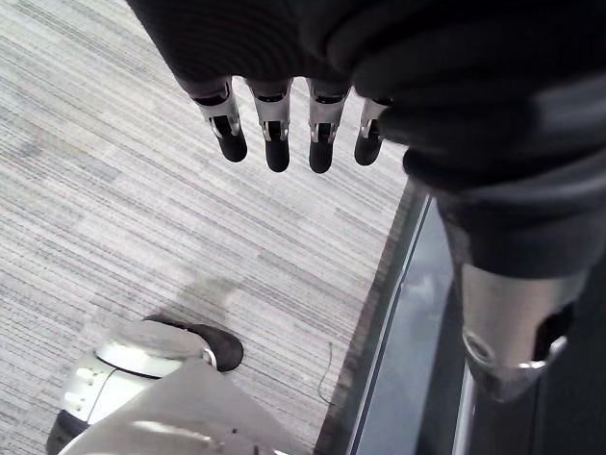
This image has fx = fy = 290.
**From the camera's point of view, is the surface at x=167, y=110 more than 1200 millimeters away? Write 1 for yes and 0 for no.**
0

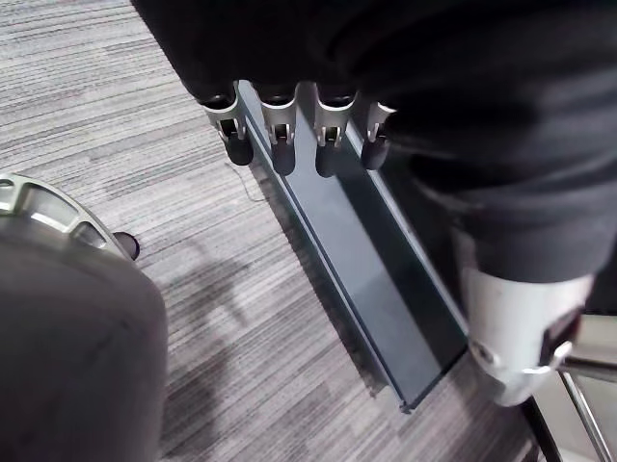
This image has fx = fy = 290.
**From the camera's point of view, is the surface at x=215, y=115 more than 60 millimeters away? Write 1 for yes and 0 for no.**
1

